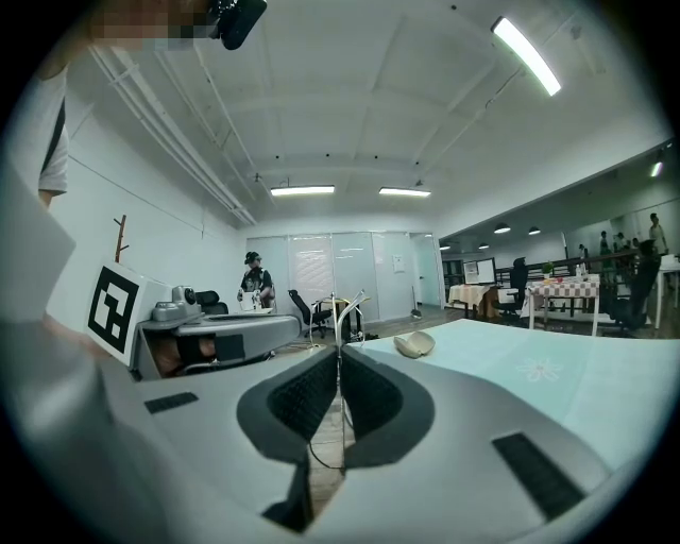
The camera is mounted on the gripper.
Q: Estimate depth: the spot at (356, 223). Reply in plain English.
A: The camera is separated from the spot at (356, 223) by 13.2 ft.
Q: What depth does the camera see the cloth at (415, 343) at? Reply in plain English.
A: The cloth at (415, 343) is at a depth of 2.0 ft.
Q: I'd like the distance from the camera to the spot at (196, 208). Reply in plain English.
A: The spot at (196, 208) has a depth from the camera of 6.8 ft.
